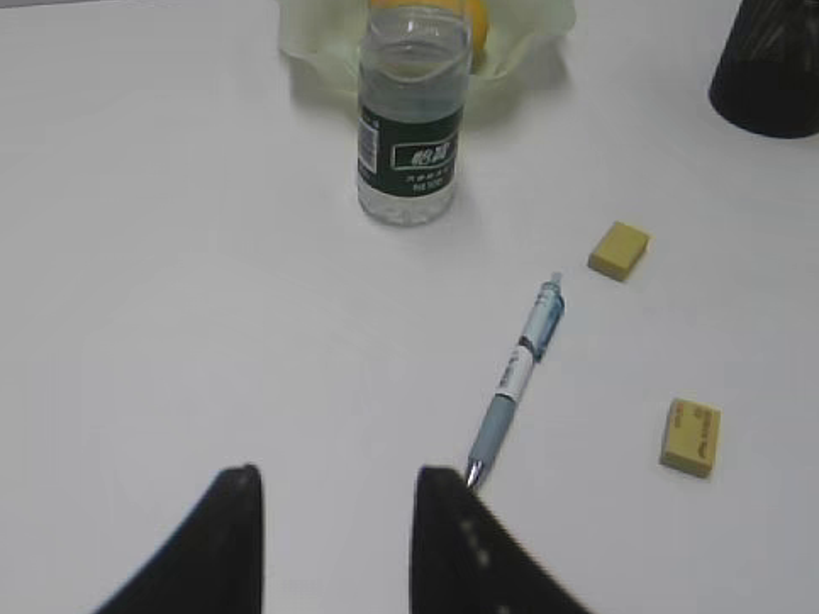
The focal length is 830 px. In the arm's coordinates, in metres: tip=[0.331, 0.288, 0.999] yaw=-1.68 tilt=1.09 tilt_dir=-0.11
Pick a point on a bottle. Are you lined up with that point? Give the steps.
Bottle: pixel (416, 44)
Going straight down, the gripper lands: below the picture
Gap right in the picture: about 0.044 m
Gap up in the picture: about 0.320 m
Picture right, in the arm's axes = (cos(yaw), sin(yaw)) = (cos(-1.68), sin(-1.68)) = (-0.109, -0.994)
Picture up, in the arm's axes = (-sin(yaw), cos(yaw)) = (0.994, -0.109)
Move = gap right * picture right + gap up * picture up = 0.044 * (-0.109, -0.994) + 0.320 * (0.994, -0.109) = (0.313, -0.079) m
Target = tip + move = (0.331, 0.288) + (0.313, -0.079) = (0.644, 0.209) m
Length of the move = sqrt(0.313^2 + (-0.079)^2) = 0.323 m
Lined up (within 0.02 m)? 0.323 >= 0.02, so no
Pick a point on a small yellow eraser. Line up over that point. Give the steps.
Small yellow eraser: pixel (692, 431)
Going straight down, the gripper lands: below the picture
Gap right in the picture: about 0.169 m
Gap up in the picture: about 0.157 m
Picture right, in the arm's axes = (cos(yaw), sin(yaw)) = (cos(-1.68), sin(-1.68)) = (-0.109, -0.994)
Picture up, in the arm's axes = (-sin(yaw), cos(yaw)) = (0.994, -0.109)
Move = gap right * picture right + gap up * picture up = 0.169 * (-0.109, -0.994) + 0.157 * (0.994, -0.109) = (0.138, -0.185) m
Target = tip + move = (0.331, 0.288) + (0.138, -0.185) = (0.469, 0.103) m
Length of the move = sqrt(0.138^2 + (-0.185)^2) = 0.231 m
Already lined up (within 0.02 m)? 0.231 >= 0.02, so no
